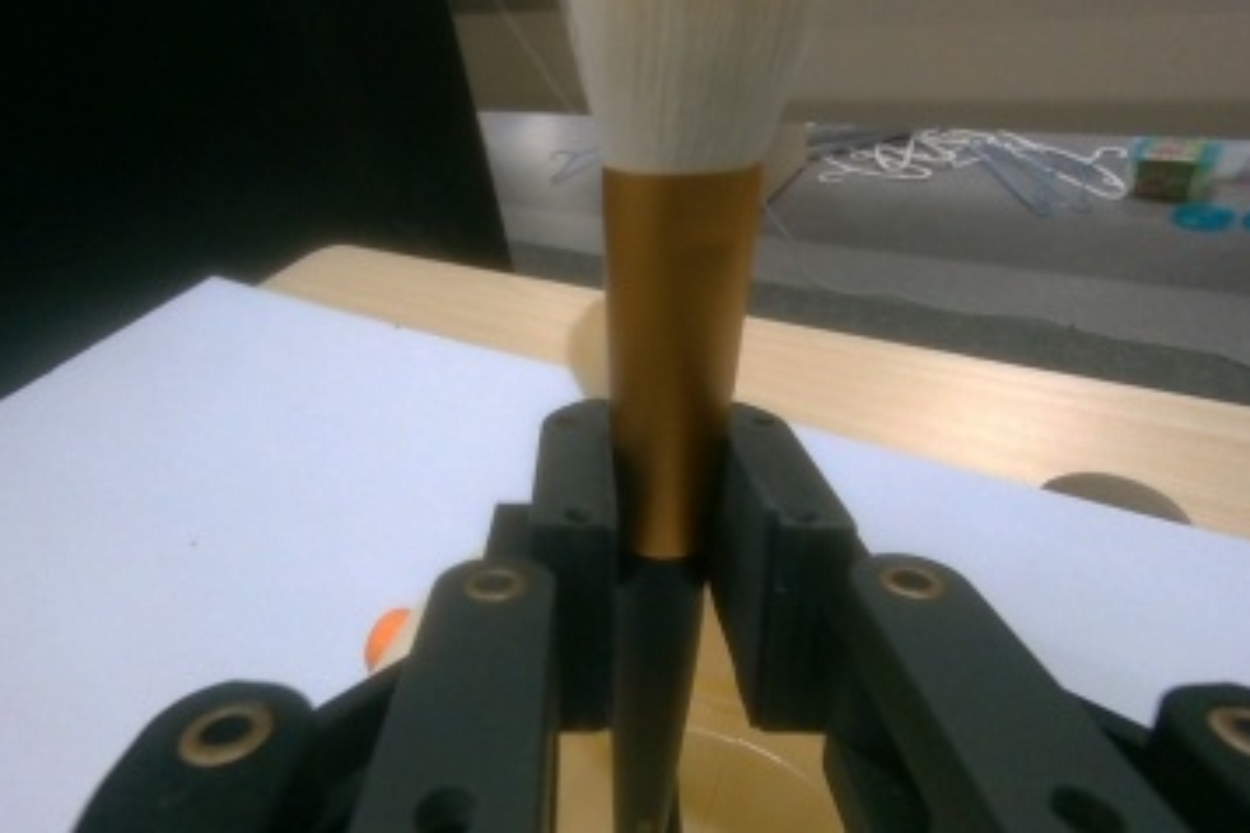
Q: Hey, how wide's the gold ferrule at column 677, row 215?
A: I'd say 1.5 cm.
